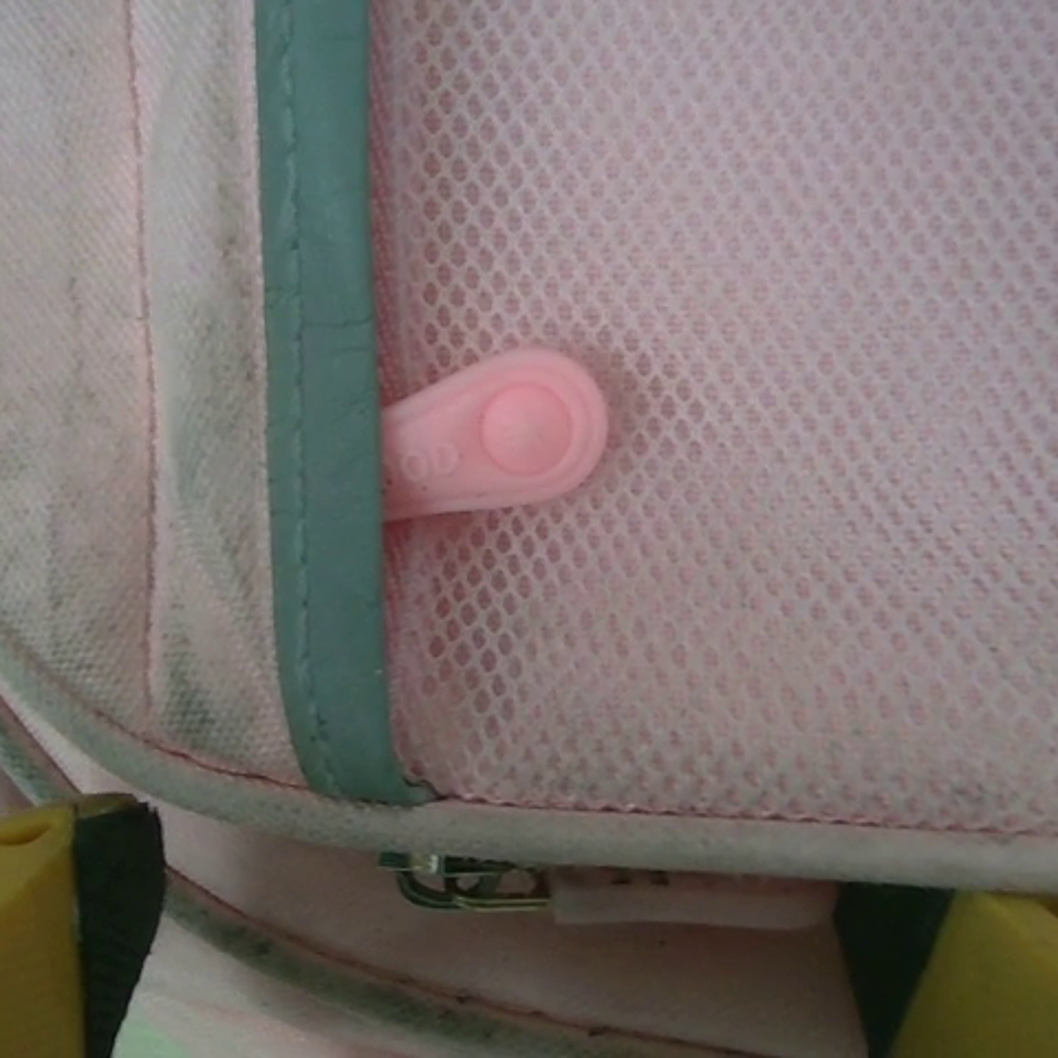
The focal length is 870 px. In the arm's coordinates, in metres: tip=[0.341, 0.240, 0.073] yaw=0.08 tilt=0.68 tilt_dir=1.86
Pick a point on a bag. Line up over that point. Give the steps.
Bag: pixel (741, 574)
Where the gripper would land: (494, 836)
Error right in the picture ≈ 0.025 m
Error up in the picture ≈ 0.026 m
Picture right, in the arm's axes = (cos(yaw), sin(yaw)) = (cos(0.08), sin(0.08)) = (0.997, 0.080)
Picture up, in the arm's axes = (-sin(yaw), cos(yaw)) = (-0.080, 0.997)
Move = error right × picture right + error up × picture up = 0.025 × (0.997, 0.080) + 0.026 × (-0.080, 0.997) = (0.023, 0.028) m
Target = tip + move = (0.341, 0.240) + (0.023, 0.028) = (0.364, 0.268) m
Distance to move = √(0.023² + 0.028²) = 0.036 m
Lined up to begin with (within 0.02 m)? 0.036 ≥ 0.02, so no
